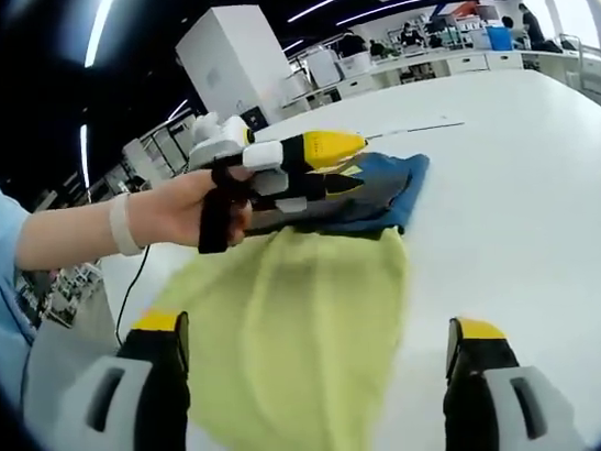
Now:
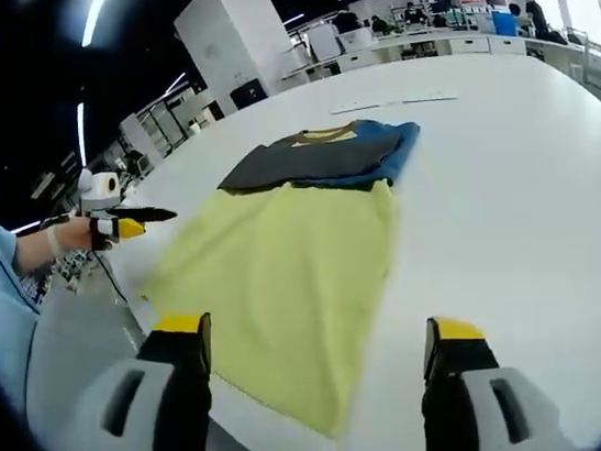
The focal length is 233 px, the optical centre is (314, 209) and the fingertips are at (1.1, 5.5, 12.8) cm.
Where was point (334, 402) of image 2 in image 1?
out of view
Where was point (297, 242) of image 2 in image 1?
[298, 301]
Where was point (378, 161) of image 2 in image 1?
[387, 204]
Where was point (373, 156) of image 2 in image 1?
[380, 199]
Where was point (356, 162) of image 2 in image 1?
[362, 204]
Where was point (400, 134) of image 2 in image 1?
[409, 170]
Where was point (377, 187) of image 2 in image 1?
[387, 236]
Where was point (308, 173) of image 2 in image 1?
[310, 215]
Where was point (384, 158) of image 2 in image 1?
[393, 201]
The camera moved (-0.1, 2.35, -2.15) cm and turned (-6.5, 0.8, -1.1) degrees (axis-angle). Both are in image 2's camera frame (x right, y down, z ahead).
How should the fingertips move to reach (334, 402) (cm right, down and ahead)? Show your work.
Match in image 1: out of view, so can't triangulate
Depth by eye: about 10.4 cm
Right of the camera: about 1.2 cm
Down from the camera: about 11.6 cm
Offset = (right, down, depth) - fingertips = (1.2, 11.6, 10.4) - (1.1, 5.5, 12.8) = (0.1, 6.1, -2.4) cm
Between the fingers? no
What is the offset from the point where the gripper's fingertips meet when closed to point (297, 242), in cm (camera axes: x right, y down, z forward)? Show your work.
Match in image 1: (298, 301)
Lens distortion: too large to triangulate
Depth by eye: about 22.5 cm
Right of the camera = (x - centre x) * depth / focal length = (297 - 314) * 22.5 / 233 = -1.6 cm
Down from the camera = (y - centre y) * depth / focal length = (242 - 209) * 22.5 / 233 = 3.2 cm
Offset = (right, down, depth) - fingertips = (-1.6, 3.2, 22.5) - (1.1, 5.5, 12.8) = (-2.7, -2.3, 9.7) cm
Between the fingers? no
